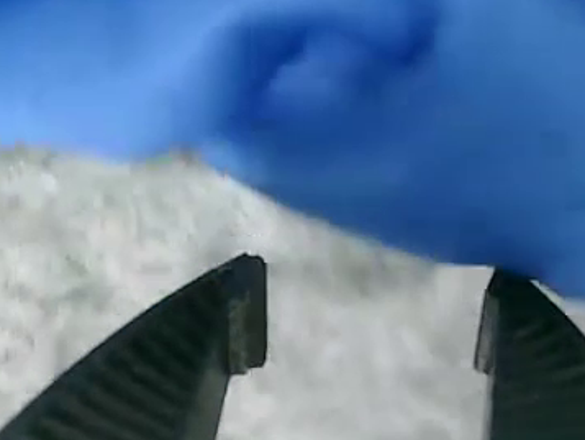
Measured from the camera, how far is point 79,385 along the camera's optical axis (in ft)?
0.32

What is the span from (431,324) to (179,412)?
0.239ft

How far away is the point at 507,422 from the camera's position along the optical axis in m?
0.09

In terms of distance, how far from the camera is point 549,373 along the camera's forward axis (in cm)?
10.2

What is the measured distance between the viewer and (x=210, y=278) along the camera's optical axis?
12.5cm

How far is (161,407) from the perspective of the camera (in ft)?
0.32

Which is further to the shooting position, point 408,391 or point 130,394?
point 408,391

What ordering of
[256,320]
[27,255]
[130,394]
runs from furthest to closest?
[27,255], [256,320], [130,394]

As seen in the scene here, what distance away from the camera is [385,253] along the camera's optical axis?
5.82 inches

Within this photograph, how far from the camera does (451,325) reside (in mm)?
155

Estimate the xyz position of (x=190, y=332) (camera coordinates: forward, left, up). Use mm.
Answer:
(112, 15, -16)

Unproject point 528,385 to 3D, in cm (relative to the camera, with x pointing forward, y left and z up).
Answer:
(10.0, -3.2, -2.2)

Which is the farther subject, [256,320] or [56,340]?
[56,340]

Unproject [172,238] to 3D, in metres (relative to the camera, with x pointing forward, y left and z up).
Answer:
(0.148, 0.024, -0.004)

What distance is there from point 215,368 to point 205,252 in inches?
1.60

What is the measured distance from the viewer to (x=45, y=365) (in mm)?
165

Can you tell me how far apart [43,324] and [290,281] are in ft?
0.17

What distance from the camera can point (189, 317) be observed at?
0.11 metres

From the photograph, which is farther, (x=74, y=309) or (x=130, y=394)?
(x=74, y=309)

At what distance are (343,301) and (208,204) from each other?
1.36 inches

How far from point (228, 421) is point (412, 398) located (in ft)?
0.14

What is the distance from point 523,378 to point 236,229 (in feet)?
0.21

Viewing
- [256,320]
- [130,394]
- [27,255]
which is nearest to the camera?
[130,394]
